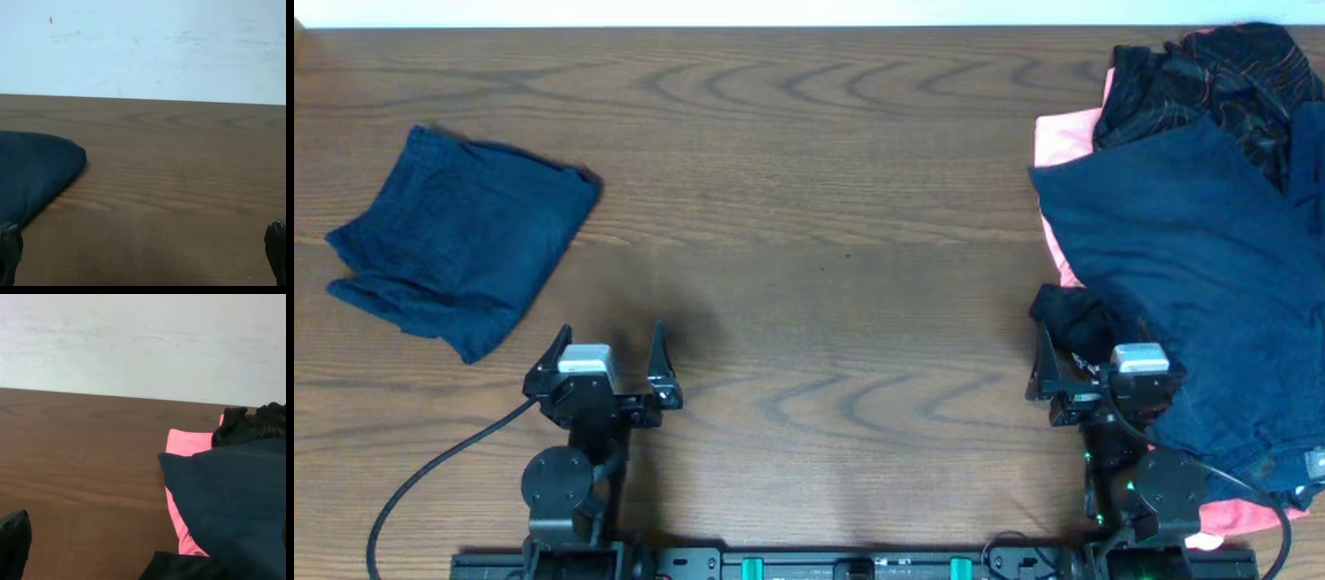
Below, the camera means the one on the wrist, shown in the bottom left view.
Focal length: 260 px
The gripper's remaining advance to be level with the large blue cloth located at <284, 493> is 6.7 inches.
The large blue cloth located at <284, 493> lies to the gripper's right.
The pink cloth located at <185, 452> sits 13.0 inches from the gripper's fingertips.
